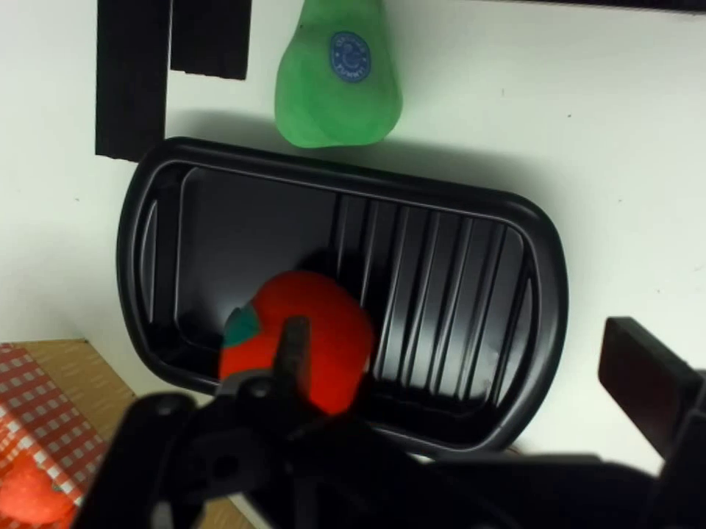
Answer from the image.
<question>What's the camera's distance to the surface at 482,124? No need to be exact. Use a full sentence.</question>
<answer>The surface at 482,124 sits 28 cm from the camera.</answer>
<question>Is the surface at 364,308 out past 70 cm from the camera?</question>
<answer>nope</answer>
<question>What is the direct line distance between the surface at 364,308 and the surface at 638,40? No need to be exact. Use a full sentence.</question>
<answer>Measured in 3D, the distance from the surface at 364,308 to the surface at 638,40 is 20 cm.</answer>
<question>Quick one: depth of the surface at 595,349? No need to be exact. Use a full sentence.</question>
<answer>Relative to the camera, the surface at 595,349 sits at a depth of 30 cm.</answer>
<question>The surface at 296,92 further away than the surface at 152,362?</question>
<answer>nope</answer>
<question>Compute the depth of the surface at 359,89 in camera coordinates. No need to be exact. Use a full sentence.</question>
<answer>The surface at 359,89 appears at a camera distance of 24 cm.</answer>
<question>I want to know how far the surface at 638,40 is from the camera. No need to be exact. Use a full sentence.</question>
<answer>Measured from the camera, the surface at 638,40 is 26 cm away.</answer>
